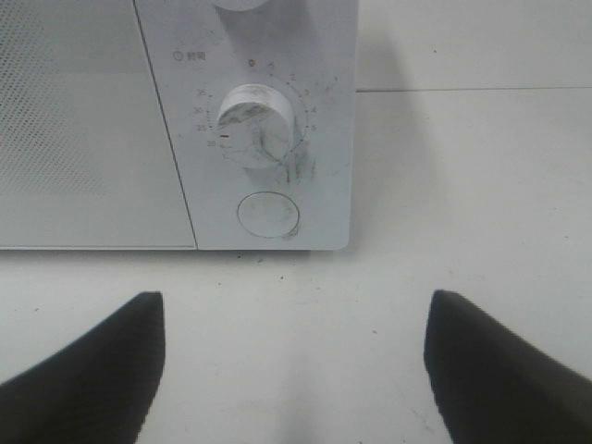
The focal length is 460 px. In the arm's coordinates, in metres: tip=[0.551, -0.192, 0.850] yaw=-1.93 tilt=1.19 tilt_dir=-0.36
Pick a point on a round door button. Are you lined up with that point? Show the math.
Round door button: pixel (268, 215)
Going straight down, the gripper lands: below the picture
Error right in the picture ≈ -0.013 m
Error up in the picture ≈ 0.123 m
Picture right, in the arm's axes = (cos(yaw), sin(yaw)) = (cos(-1.93), sin(-1.93)) = (-0.352, -0.936)
Picture up, in the arm's axes = (-sin(yaw), cos(yaw)) = (0.936, -0.352)
Move = error right × picture right + error up × picture up = -0.013 × (-0.352, -0.936) + 0.123 × (0.936, -0.352) = (0.120, -0.031) m
Target = tip + move = (0.551, -0.192) + (0.120, -0.031) = (0.671, -0.223) m
Distance to move = √(0.120² + (-0.031)²) = 0.124 m
Lined up (within 0.02 m)? 0.124 ≥ 0.02, so no
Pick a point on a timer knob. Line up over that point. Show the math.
Timer knob: pixel (257, 125)
Going straight down, the gripper lands: below the picture
Error right in the picture ≈ -0.015 m
Error up in the picture ≈ 0.111 m
Picture right, in the arm's axes = (cos(yaw), sin(yaw)) = (cos(-1.93), sin(-1.93)) = (-0.352, -0.936)
Picture up, in the arm's axes = (-sin(yaw), cos(yaw)) = (0.936, -0.352)
Move = error right × picture right + error up × picture up = -0.015 × (-0.352, -0.936) + 0.111 × (0.936, -0.352) = (0.109, -0.025) m
Target = tip + move = (0.551, -0.192) + (0.109, -0.025) = (0.660, -0.217) m
Distance to move = √(0.109² + (-0.025)²) = 0.112 m
Lined up before moving (within 0.02 m)? 0.112 ≥ 0.02, so no
